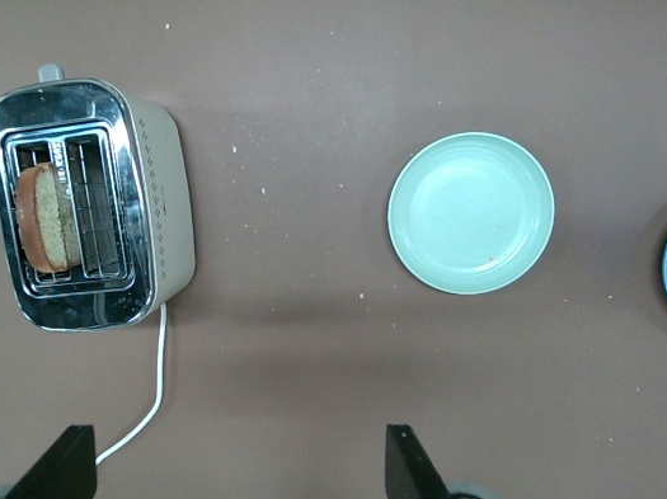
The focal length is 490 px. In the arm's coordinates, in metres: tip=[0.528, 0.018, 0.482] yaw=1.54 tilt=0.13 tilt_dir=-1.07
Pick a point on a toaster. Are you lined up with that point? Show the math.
Toaster: pixel (112, 147)
Spot straight below the gripper: (309, 238)
Gap right in the image ≈ -0.177 m
Gap up in the image ≈ 0.114 m
Image right, in the arm's axes = (cos(yaw), sin(yaw)) = (cos(1.54), sin(1.54)) = (0.031, 1.000)
Image up, in the arm's axes = (-sin(yaw), cos(yaw)) = (-1.000, 0.031)
Move = gap right × image right + gap up × image up = -0.177 × (0.031, 1.000) + 0.114 × (-1.000, 0.031) = (-0.119, -0.173) m
New position = tip + move = (0.528, 0.018) + (-0.119, -0.173) = (0.409, -0.155) m
Distance to move = √((-0.119)² + (-0.173)²) = 0.210 m
Lined up (within 0.02 m)? 0.210 ≥ 0.02, so no
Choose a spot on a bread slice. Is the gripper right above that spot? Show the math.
Bread slice: pixel (45, 212)
Spot straight below the gripper: (309, 238)
Gap right in the image ≈ -0.229 m
Gap up in the image ≈ 0.056 m
Image right, in the arm's axes = (cos(yaw), sin(yaw)) = (cos(1.54), sin(1.54)) = (0.031, 1.000)
Image up, in the arm's axes = (-sin(yaw), cos(yaw)) = (-1.000, 0.031)
Move = gap right × image right + gap up × image up = -0.229 × (0.031, 1.000) + 0.056 × (-1.000, 0.031) = (-0.063, -0.227) m
New position = tip + move = (0.528, 0.018) + (-0.063, -0.227) = (0.465, -0.209) m
Distance to move = √((-0.063)² + (-0.227)²) = 0.236 m
Lined up (within 0.02 m)? 0.236 ≥ 0.02, so no
